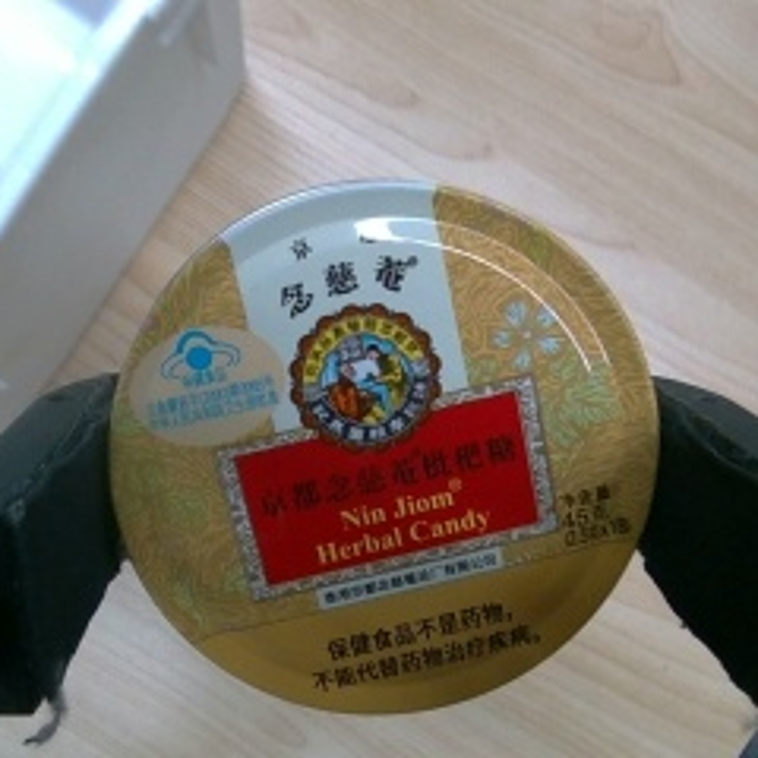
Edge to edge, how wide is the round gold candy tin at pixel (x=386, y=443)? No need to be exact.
0.06 metres

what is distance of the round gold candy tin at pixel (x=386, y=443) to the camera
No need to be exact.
0.07 metres

